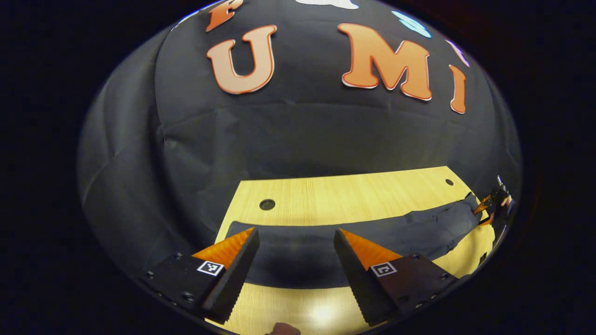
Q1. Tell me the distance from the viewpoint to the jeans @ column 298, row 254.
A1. Somewhere near 0.312 m.

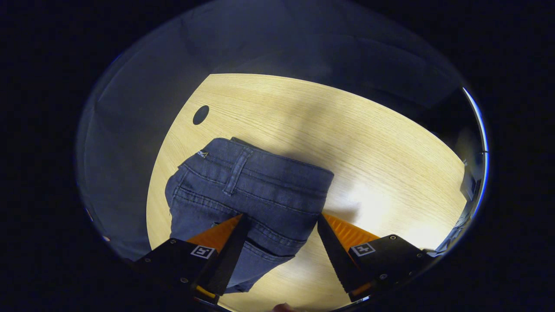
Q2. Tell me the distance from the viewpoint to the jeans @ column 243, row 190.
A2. Somewhere near 0.163 m.

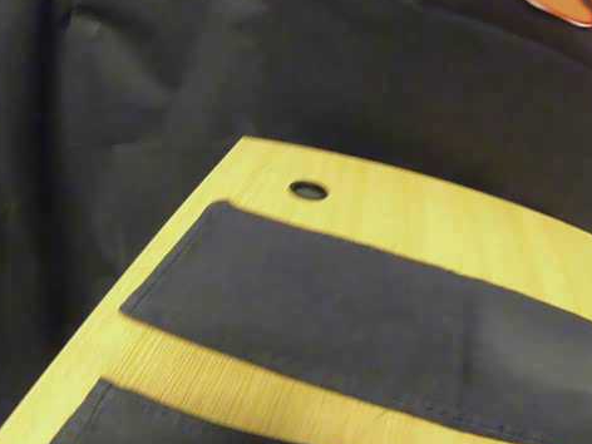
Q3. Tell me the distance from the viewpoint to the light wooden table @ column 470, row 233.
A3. Somewhere near 0.535 m.

